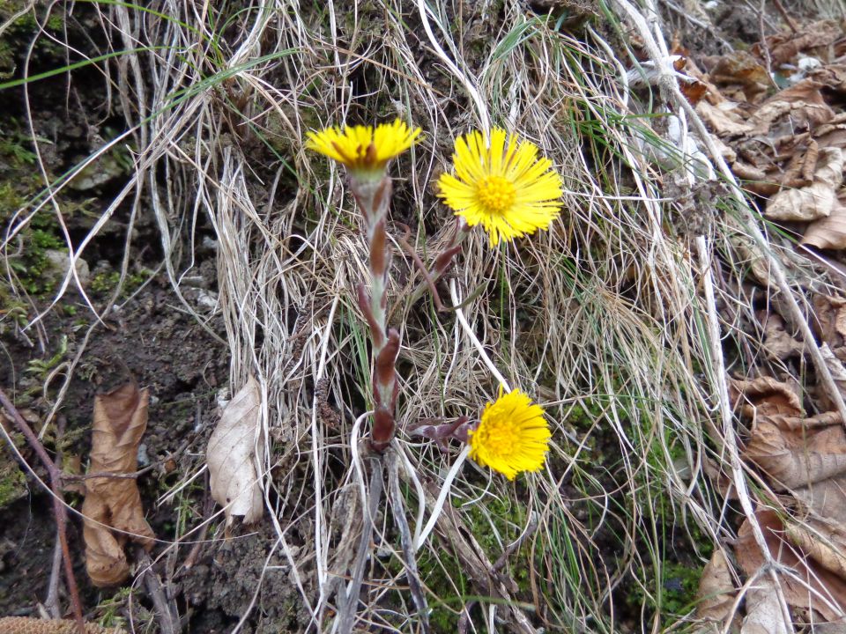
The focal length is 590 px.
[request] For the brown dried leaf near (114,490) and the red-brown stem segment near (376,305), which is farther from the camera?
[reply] the brown dried leaf
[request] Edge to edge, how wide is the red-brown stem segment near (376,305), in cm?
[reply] 0.6 centimeters
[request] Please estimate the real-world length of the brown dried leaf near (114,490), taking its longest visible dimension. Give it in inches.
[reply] 2.1 inches
